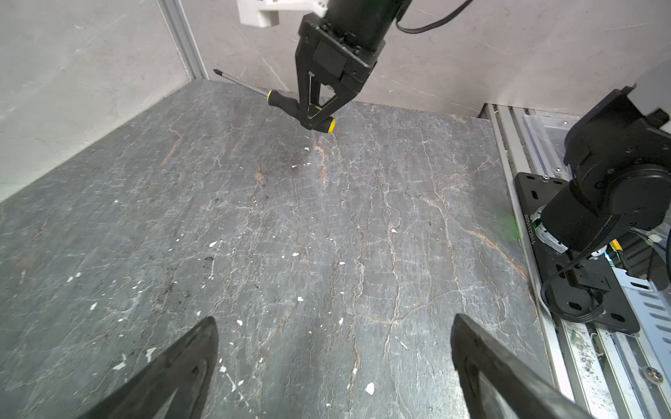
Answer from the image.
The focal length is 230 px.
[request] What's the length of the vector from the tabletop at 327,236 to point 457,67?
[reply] 464 mm
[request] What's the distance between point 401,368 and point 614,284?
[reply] 238 mm
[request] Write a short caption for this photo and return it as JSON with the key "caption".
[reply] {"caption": "A robot gripper holding a screwdriver over a grey marbled surface"}
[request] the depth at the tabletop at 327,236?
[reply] 300 mm
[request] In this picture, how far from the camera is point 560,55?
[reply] 456 mm
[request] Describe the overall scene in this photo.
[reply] A black robot gripper holds a screwdriver with a black and yellow handle above a grey, stone-patterned surface scattered with small pale specks. Other black robotic equipment is mounted on a metal frame at the right, and pale panels stand behind. Two dark, blurry gripper fingers show at the bottom edge.
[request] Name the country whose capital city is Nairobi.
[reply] Kenya
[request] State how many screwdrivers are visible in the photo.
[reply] There is one screwdriver.
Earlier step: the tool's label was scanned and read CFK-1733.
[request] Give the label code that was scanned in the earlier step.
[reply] CFK-1733
